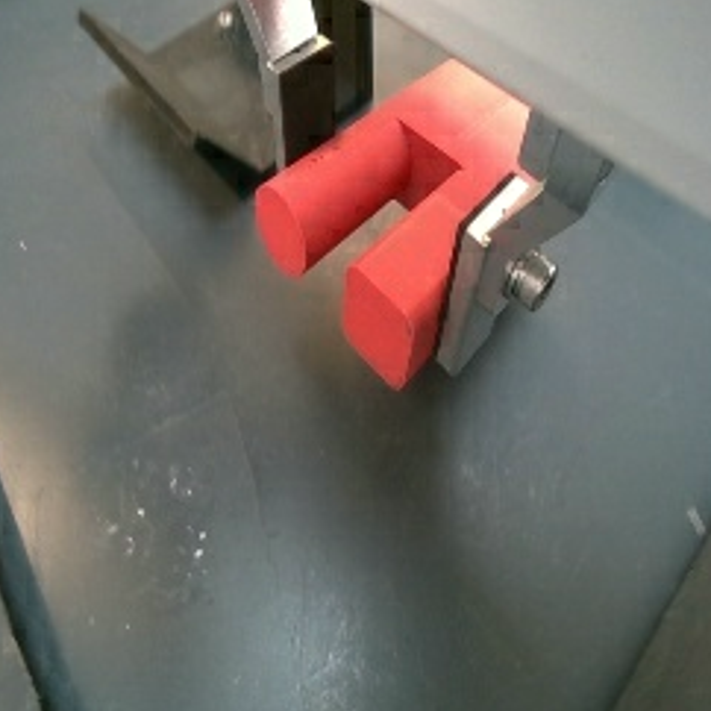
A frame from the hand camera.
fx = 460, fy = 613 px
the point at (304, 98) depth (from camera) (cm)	14.9
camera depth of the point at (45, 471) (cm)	16.7
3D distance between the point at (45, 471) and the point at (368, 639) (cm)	12.6
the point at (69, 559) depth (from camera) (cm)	15.3
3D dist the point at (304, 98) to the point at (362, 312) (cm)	5.9
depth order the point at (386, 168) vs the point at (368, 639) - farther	point at (386, 168)
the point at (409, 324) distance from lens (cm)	12.2
